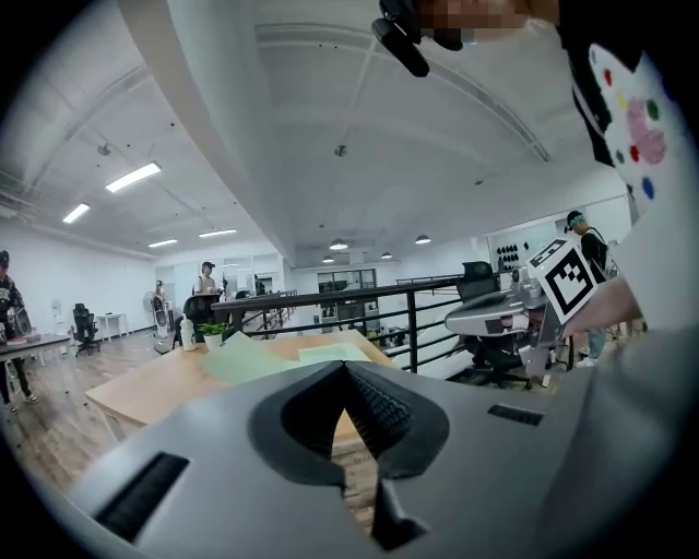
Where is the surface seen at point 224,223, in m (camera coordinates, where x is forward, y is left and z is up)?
(4.570, 4.108, 1.870)

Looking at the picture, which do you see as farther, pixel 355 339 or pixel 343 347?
pixel 355 339

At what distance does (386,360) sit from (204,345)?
1.125 m

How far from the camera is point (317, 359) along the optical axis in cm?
66.1

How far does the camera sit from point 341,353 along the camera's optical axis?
26.06 inches

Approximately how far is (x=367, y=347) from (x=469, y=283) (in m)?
1.230

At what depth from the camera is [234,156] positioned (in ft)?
3.460

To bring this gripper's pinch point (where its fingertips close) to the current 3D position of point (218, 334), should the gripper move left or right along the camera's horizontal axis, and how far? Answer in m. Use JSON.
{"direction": "left", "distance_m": 0.762}

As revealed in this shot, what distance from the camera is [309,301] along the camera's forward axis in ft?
3.900

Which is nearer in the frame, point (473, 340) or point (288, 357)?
point (288, 357)

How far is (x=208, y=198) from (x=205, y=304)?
405.5cm

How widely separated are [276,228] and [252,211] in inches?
47.92

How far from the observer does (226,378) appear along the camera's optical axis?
0.329 metres

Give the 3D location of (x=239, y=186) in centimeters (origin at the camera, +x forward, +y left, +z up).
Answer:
(142.2, 114.6, 99.0)

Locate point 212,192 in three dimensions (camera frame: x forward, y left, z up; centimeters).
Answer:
(310.1, 334.8, 214.7)

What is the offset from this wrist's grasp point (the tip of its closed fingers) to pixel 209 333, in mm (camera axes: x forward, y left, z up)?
(643, 803, -259)

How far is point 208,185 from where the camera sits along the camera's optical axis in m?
2.792

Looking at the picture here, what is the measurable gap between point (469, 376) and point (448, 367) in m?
0.251

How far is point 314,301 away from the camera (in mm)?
1196

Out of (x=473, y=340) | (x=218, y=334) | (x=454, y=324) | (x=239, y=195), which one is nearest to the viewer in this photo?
(x=454, y=324)

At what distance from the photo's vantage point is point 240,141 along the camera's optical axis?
1090mm

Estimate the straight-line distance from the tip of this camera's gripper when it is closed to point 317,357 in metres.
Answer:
0.651

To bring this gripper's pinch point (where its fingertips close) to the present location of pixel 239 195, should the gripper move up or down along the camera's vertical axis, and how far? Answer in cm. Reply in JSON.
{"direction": "up", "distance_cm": 102.6}

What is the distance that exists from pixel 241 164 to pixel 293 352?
1716 millimetres

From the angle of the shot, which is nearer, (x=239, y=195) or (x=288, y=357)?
(x=288, y=357)

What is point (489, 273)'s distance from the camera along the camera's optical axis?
1354 mm

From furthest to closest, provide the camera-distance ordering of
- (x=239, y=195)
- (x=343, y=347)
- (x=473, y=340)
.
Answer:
(x=239, y=195) > (x=473, y=340) > (x=343, y=347)
